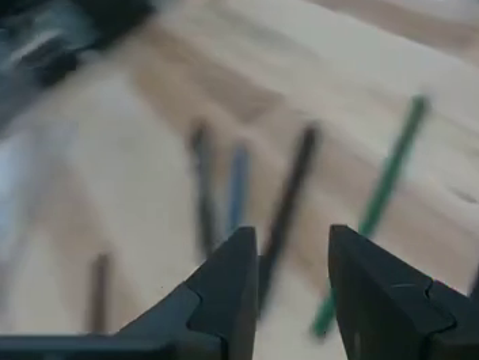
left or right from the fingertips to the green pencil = right
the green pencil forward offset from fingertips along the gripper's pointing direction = 14.5cm
